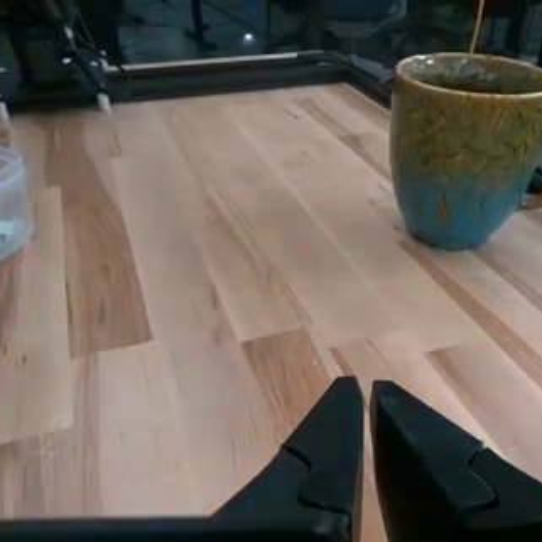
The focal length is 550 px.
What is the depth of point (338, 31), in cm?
280.3
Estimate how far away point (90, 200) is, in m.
0.437
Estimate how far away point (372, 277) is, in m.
0.358
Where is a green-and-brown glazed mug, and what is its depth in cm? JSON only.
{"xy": [476, 112], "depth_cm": 31.2}
